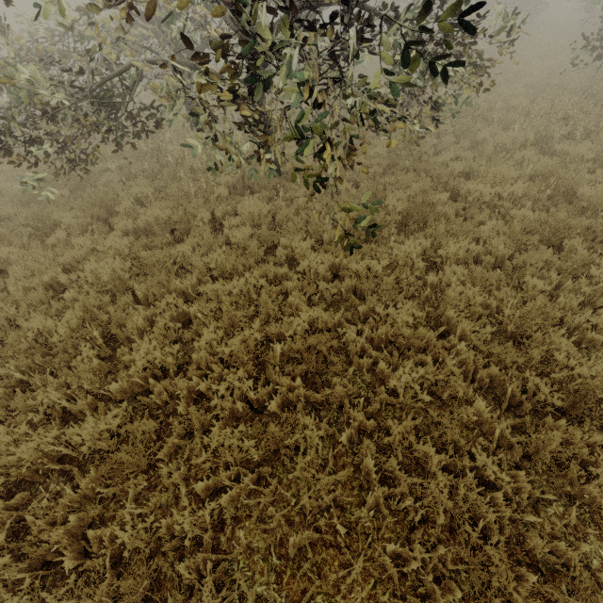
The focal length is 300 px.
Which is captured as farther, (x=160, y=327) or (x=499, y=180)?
(x=499, y=180)

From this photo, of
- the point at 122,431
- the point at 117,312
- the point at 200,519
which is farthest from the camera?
the point at 117,312

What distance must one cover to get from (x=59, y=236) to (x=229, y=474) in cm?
676

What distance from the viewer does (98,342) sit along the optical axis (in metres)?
4.60

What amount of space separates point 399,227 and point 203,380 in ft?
16.7

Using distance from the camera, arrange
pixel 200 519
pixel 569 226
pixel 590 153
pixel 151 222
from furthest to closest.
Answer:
pixel 590 153, pixel 151 222, pixel 569 226, pixel 200 519

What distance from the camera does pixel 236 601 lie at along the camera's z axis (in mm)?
2650

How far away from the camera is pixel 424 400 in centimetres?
383

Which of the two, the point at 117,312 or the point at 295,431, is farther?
the point at 117,312

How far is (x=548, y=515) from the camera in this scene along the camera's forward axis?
9.57ft

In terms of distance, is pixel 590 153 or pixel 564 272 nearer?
pixel 564 272

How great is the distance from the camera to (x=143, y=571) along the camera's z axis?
2.62 metres

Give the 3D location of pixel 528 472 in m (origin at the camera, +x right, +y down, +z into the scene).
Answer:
(2.40, 1.81, 3.19)

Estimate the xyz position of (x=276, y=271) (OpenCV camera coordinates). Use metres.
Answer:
(-0.45, -0.54, 5.48)

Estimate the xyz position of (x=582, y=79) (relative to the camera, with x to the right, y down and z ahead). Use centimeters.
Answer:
(1208, -953, 1295)

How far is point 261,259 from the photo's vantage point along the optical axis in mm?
6254

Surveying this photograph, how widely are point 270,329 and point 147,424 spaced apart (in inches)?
76.6

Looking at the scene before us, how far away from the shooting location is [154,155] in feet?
33.7

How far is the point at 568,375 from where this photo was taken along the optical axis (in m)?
3.56

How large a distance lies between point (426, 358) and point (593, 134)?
876 cm

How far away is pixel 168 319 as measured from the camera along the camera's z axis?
4773 millimetres

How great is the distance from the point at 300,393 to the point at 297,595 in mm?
1823

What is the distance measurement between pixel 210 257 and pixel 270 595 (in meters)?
4.77
